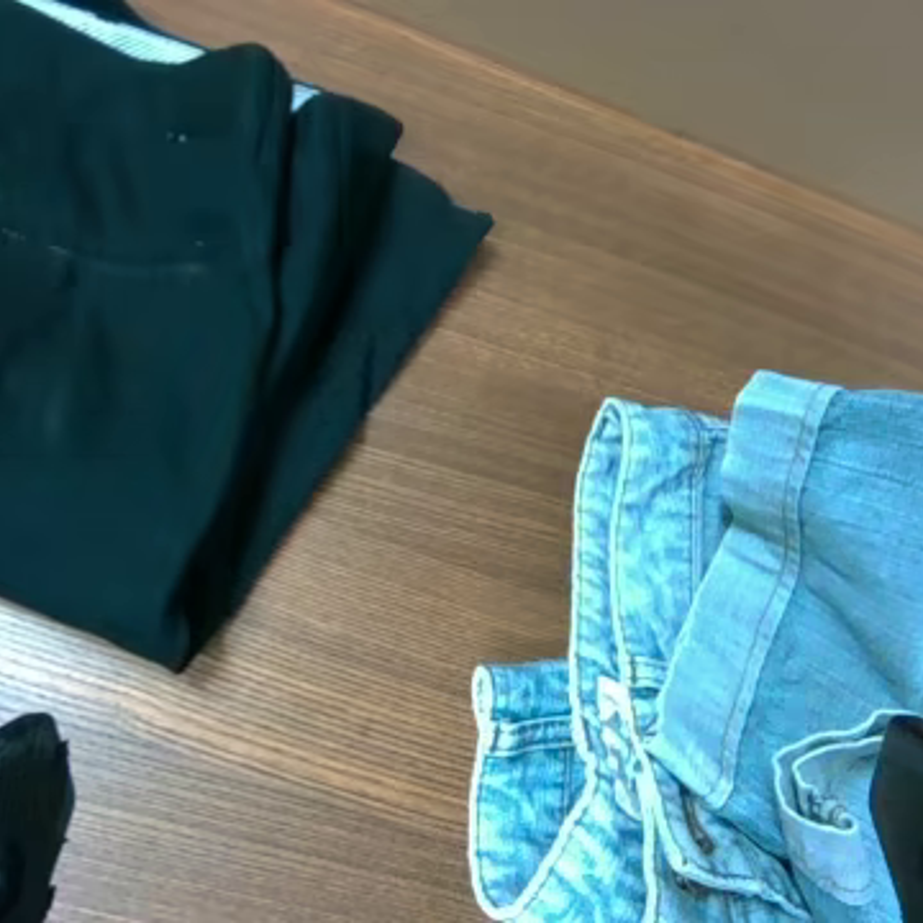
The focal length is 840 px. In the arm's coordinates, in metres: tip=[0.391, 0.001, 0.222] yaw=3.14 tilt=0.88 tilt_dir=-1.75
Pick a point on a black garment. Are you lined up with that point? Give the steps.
Black garment: pixel (52, 280)
Where the gripper would land if it went straight down: (341, 798)
Offset right in the picture ≈ -0.126 m
Offset up in the picture ≈ 0.182 m
Picture right, in the arm's axes = (cos(yaw), sin(yaw)) = (cos(3.14), sin(3.14)) = (-1.000, 0.002)
Picture up, in the arm's axes = (-sin(yaw), cos(yaw)) = (-0.002, -1.000)
Move = offset right * picture right + offset up * picture up = -0.126 * (-1.000, 0.002) + 0.182 * (-0.002, -1.000) = (0.126, -0.182) m
New position = tip + move = (0.391, 0.001) + (0.126, -0.182) = (0.517, -0.181) m
Length of the move = sqrt(0.126^2 + (-0.182)^2) = 0.221 m
Lined up (within 0.02 m)? 0.221 >= 0.02, so no
